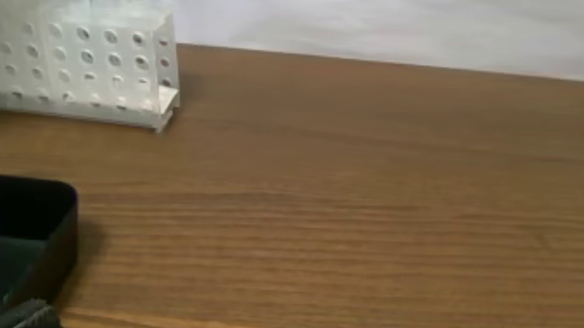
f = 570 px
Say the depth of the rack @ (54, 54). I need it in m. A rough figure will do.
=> 0.46 metres.
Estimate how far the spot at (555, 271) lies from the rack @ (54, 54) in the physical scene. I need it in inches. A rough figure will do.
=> 16 inches.
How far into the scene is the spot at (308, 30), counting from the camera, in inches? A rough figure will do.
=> 24 inches.
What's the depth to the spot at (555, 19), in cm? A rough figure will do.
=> 58 centimetres.
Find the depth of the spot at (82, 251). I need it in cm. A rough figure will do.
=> 36 centimetres.
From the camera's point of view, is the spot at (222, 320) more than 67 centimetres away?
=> No.
